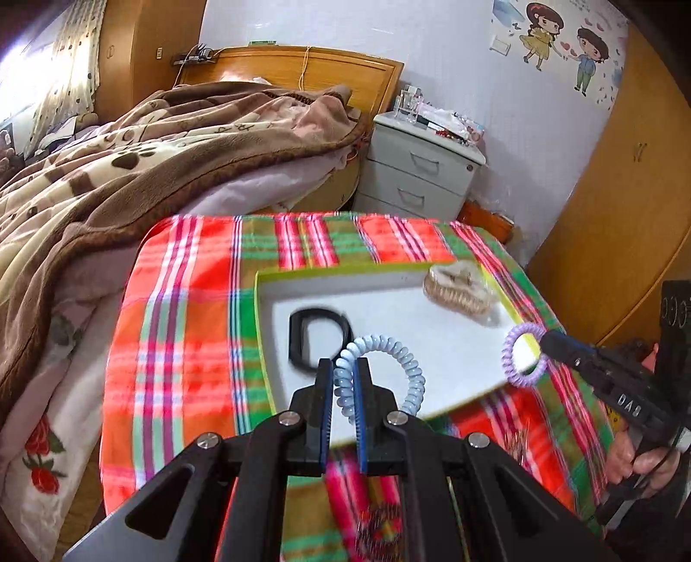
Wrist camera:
the point at [263, 307] distance to camera ... 234 mm
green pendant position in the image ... no green pendant visible
distance from the point at [341, 178] to the tray seen at [259, 329] ... 749 mm
